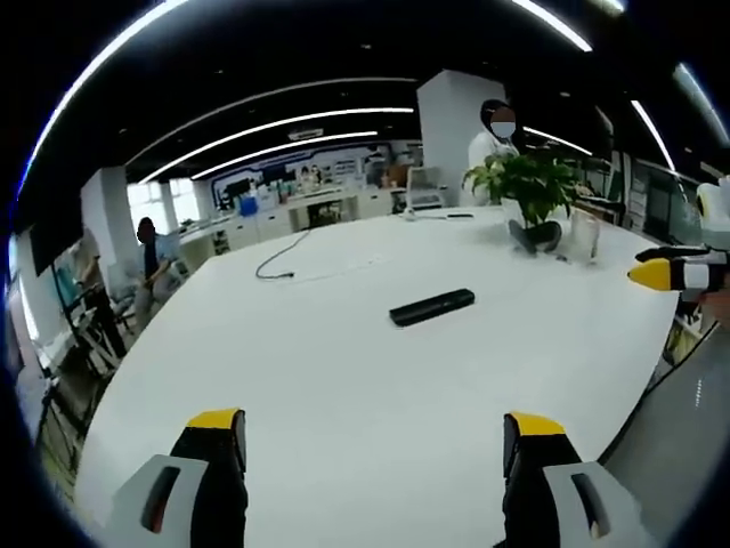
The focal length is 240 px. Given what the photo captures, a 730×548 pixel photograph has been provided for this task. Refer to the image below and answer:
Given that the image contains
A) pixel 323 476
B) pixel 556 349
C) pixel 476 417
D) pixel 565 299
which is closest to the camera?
pixel 323 476

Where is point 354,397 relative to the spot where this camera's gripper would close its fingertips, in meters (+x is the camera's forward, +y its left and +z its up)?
(0.136, 0.025, -0.070)

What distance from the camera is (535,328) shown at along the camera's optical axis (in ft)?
1.040

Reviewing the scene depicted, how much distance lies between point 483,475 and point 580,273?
0.544 meters

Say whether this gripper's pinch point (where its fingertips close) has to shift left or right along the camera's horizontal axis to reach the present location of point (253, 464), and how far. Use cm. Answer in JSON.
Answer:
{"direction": "left", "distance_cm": 12.7}

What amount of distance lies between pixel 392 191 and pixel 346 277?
225.2 centimetres

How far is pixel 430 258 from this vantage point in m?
0.598

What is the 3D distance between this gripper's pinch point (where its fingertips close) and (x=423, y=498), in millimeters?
133

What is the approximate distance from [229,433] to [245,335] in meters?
0.370

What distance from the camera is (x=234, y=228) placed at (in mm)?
2172

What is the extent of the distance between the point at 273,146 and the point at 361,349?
5.117 metres

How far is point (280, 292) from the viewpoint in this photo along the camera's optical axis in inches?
20.72

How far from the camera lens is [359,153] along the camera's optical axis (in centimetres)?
403.5

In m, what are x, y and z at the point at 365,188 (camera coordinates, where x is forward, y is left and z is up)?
(2.646, 0.146, 1.222)

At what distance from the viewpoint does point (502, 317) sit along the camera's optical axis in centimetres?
35.4

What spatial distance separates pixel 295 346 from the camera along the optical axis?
353 millimetres

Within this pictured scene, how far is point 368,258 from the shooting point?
64.2cm

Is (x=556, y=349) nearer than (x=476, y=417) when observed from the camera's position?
No

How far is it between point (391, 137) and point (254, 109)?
2.804m

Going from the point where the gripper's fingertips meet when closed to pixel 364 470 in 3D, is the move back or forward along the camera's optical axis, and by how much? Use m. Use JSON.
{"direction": "forward", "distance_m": 0.055}

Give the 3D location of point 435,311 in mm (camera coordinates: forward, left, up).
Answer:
(382, -92, -29)

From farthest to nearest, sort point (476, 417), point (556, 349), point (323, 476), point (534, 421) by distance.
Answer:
1. point (556, 349)
2. point (476, 417)
3. point (323, 476)
4. point (534, 421)

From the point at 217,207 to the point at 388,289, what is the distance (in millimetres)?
4820

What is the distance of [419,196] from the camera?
2.576m

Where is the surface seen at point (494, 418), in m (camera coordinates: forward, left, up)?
(0.208, -0.122, -0.131)

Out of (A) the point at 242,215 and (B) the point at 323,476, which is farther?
(A) the point at 242,215

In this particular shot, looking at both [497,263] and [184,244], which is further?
[184,244]
